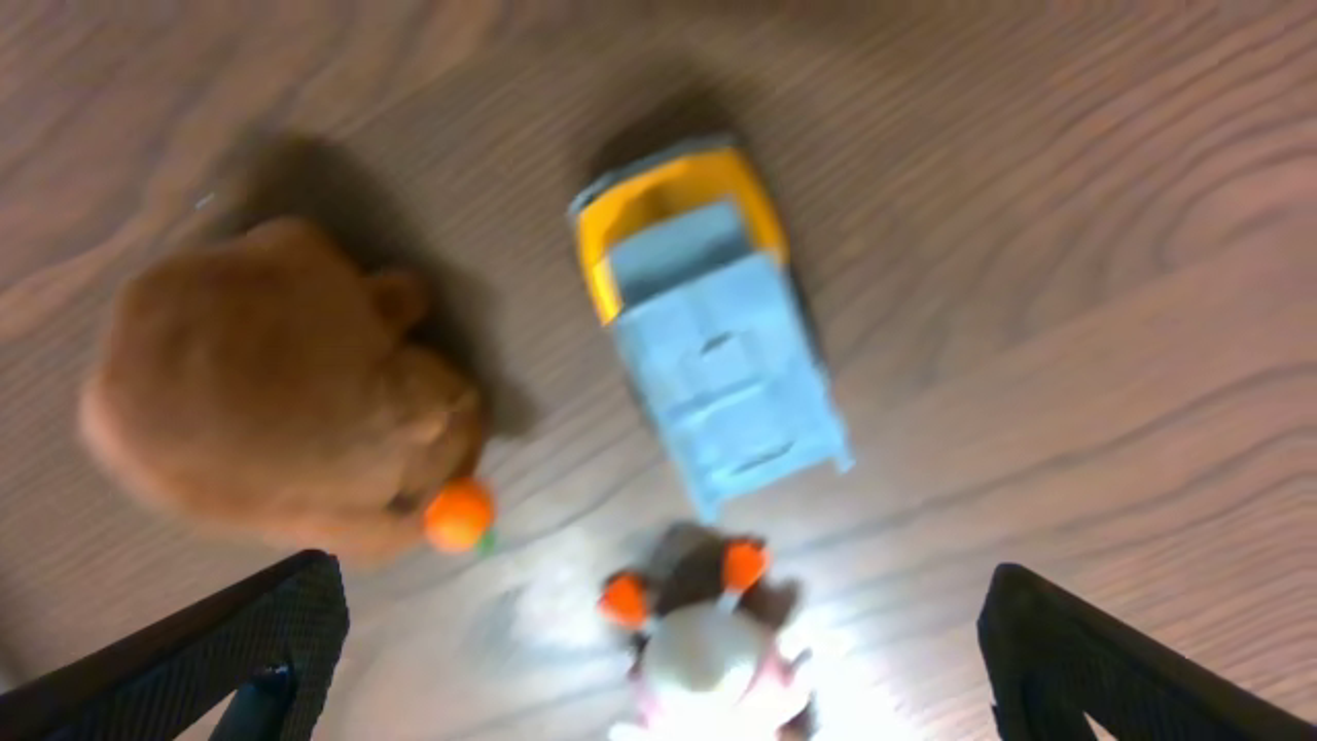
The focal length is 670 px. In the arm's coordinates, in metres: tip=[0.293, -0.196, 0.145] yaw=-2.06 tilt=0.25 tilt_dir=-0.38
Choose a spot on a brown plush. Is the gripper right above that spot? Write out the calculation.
Brown plush: pixel (280, 422)
Going straight down, the gripper lands at: (663, 437)
Offset right in the image ≈ -0.106 m
Offset up in the image ≈ 0.004 m
Image right, in the arm's axes = (cos(yaw), sin(yaw)) = (cos(-2.06), sin(-2.06)) = (-0.470, -0.883)
Image up, in the arm's axes = (-sin(yaw), cos(yaw)) = (0.883, -0.470)
Move = offset right × image right + offset up × image up = -0.106 × (-0.470, -0.883) + 0.004 × (0.883, -0.470) = (0.053, 0.092) m
Target = tip + move = (0.293, -0.196) + (0.053, 0.092) = (0.346, -0.104) m
Length of the move = √(0.053² + 0.092²) = 0.106 m
Lined up (within 0.02 m)? 0.106 ≥ 0.02, so no
